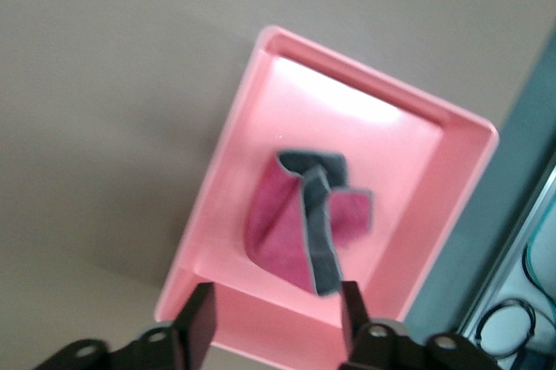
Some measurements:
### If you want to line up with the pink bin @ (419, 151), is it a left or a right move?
Right

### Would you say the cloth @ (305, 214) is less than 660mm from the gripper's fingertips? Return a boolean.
True

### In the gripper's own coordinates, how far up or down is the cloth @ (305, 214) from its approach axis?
30mm down

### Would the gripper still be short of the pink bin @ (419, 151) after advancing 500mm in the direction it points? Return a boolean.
False

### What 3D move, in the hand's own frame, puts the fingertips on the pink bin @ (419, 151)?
159mm right / 43mm up / 291mm forward

